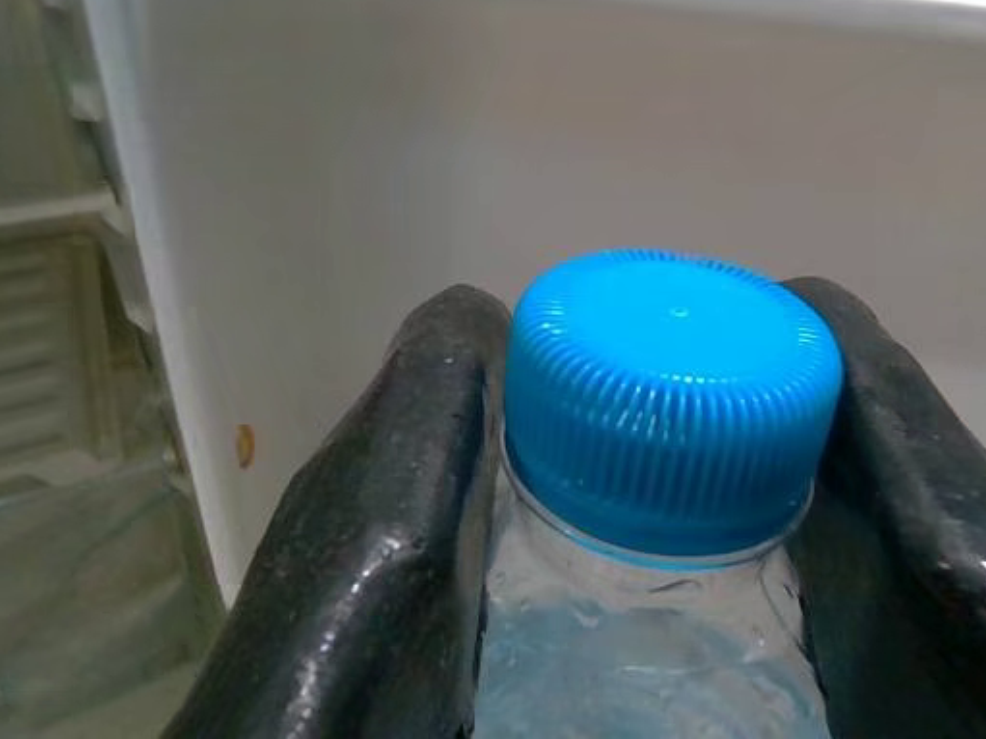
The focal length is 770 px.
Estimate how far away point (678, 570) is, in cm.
6.6
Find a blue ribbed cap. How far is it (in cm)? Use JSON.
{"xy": [676, 381], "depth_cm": 6.2}
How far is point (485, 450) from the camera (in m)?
0.066
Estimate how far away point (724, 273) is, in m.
0.081
